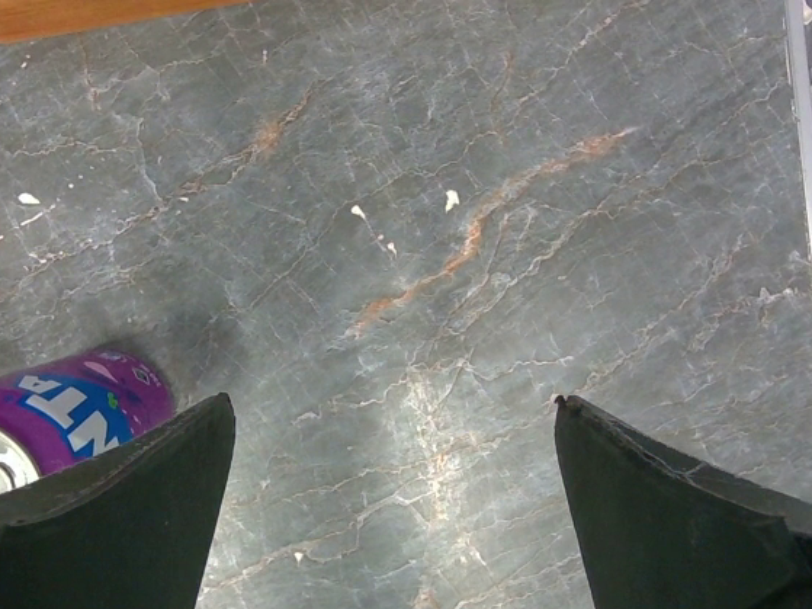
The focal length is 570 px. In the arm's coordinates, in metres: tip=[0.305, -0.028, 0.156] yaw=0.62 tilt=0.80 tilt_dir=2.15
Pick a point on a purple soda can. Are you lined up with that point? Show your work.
Purple soda can: pixel (13, 429)
Spot straight below the gripper: (380, 356)
Error right in the image ≈ -0.119 m
Error up in the image ≈ -0.011 m
Image right, in the arm's axes = (cos(yaw), sin(yaw)) = (cos(0.62), sin(0.62)) = (0.814, 0.581)
Image up, in the arm's axes = (-sin(yaw), cos(yaw)) = (-0.581, 0.814)
Move = error right × image right + error up × image up = -0.119 × (0.814, 0.581) + (-0.011) × (-0.581, 0.814) = (-0.090, -0.078) m
New position = tip + move = (0.305, -0.028) + (-0.090, -0.078) = (0.215, -0.106) m
Distance to move = √((-0.090)² + (-0.078)²) = 0.119 m
Lined up (within 0.02 m)? 0.119 ≥ 0.02, so no
